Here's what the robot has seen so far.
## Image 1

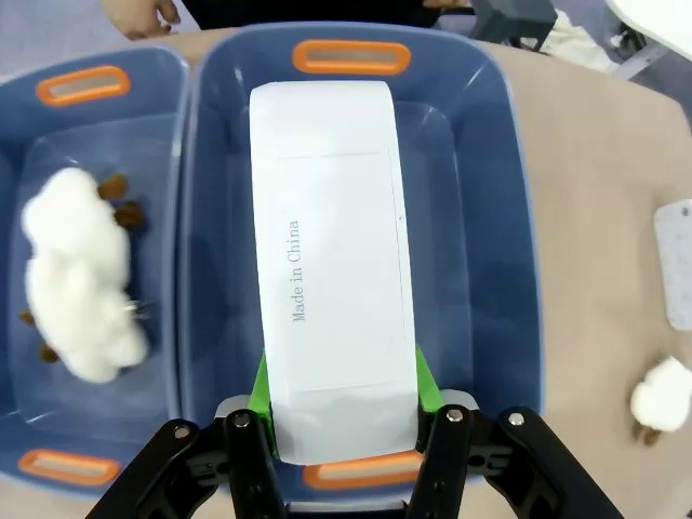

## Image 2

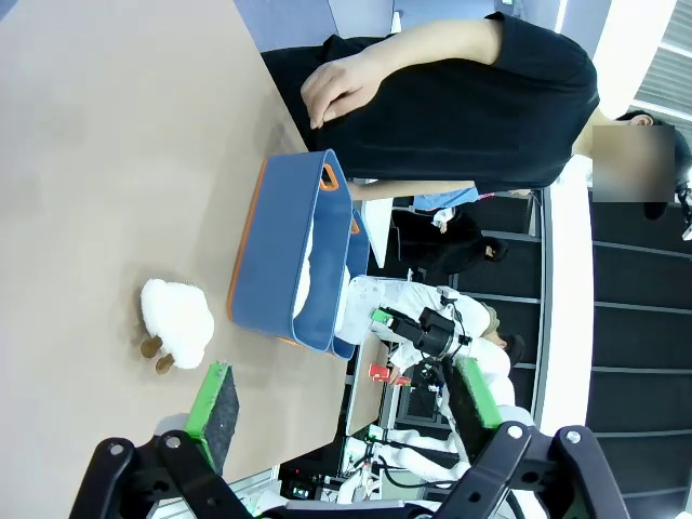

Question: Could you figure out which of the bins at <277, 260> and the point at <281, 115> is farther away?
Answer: The point at <281, 115>

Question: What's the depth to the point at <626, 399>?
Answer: 342.5 cm

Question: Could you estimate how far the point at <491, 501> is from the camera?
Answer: 7.2 cm

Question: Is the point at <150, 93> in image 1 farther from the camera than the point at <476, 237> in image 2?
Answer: No

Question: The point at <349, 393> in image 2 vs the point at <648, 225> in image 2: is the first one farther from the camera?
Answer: No

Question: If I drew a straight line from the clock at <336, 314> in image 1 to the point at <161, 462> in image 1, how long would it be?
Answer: 6.8 cm

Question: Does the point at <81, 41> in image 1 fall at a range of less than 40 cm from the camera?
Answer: No

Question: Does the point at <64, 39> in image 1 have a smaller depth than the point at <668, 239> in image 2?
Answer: Yes

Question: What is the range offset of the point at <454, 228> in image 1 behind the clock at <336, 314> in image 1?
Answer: 18.6 cm

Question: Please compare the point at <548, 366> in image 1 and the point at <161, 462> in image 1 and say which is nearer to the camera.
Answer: The point at <161, 462> in image 1

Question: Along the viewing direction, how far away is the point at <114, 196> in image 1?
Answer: 25.2 cm

